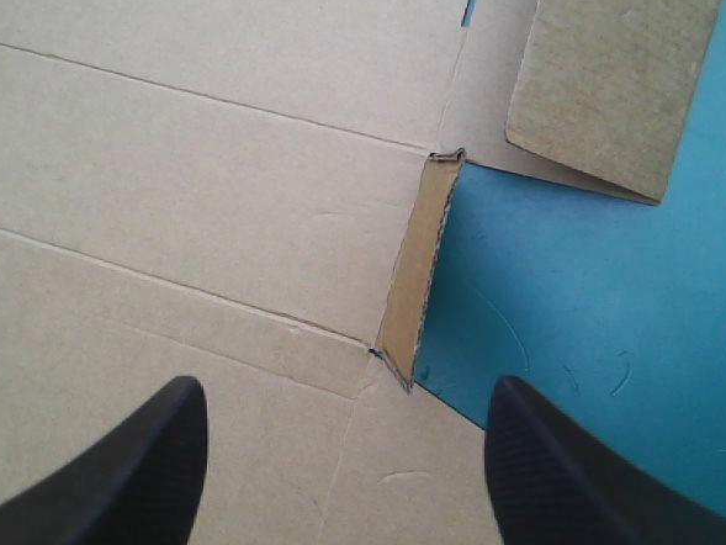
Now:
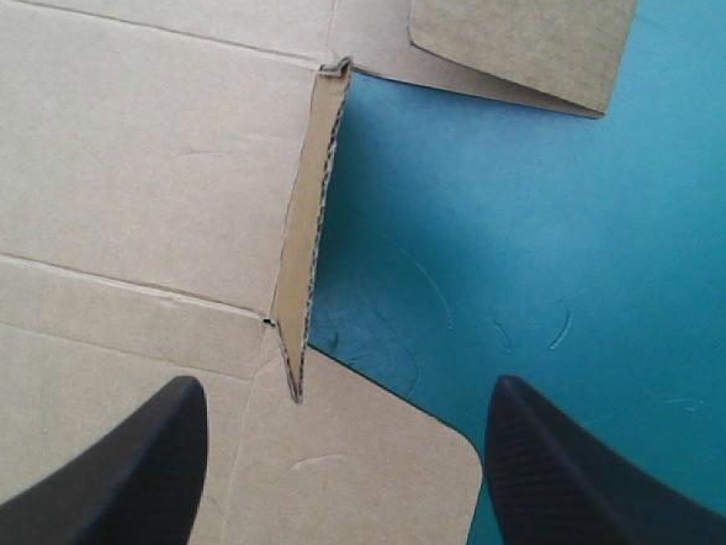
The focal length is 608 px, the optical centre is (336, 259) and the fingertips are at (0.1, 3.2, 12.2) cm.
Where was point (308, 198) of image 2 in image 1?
[420, 247]
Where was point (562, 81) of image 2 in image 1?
[624, 174]
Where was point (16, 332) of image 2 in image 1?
[174, 344]
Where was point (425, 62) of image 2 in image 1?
[513, 154]
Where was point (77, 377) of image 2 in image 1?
[215, 385]
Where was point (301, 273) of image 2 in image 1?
[413, 300]
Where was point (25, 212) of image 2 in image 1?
[193, 251]
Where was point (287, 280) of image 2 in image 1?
[396, 312]
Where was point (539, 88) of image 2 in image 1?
[604, 177]
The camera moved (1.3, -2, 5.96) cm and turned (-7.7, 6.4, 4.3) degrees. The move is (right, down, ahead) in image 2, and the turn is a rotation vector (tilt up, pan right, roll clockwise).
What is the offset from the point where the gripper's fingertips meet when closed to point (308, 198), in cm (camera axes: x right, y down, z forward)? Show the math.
Match in image 1: (420, 247)
Lens distortion: small
With the camera's turn undone = (420, 247) rotated by (7.7, -6.4, -4.3) degrees = (348, 161)
Parallax in x = 348 - 308 = 40 px
Pixels from centre = 348 - 336 = 12 px
Depth = (focal length · move right - pixels from centre · move ahead) / parallax = (608 · 1.3 - 12 · 5.96) / 40 = (790.4 - 71.52) / 40 = 718.88 / 40 = 18.0 cm
Right of the camera = (x - centre x) · depth / focal length = (308 - 336) · 18.0 / 608 = -0.8 cm
Down from the camera = (y - centre y) · depth / focal length = (198 - 259) · 18.0 / 608 = -1.8 cm
Offset = (right, down, depth) - fingertips = (-0.8, -1.8, 18.0) - (0.1, 3.2, 12.2) = (-0.9, -5.0, 5.8) cm
Between the fingers? no
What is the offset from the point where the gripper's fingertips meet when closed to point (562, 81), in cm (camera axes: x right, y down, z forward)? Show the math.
Match in image 1: (624, 174)
Lens distortion: small, but the parallax is too slight for a reliable depth
Depth by eye ≈ 19.5 cm
Right of the camera = (x - centre x) · depth / focal length = (562 - 336) · 19.5 / 608 = 7.2 cm
Down from the camera = (y - centre y) · depth / focal length = (81 - 259) · 19.5 / 608 = -5.7 cm
Offset = (right, down, depth) - fingertips = (7.2, -5.7, 19.5) - (0.1, 3.2, 12.2) = (7.1, -8.9, 7.3) cm
Between the fingers? no
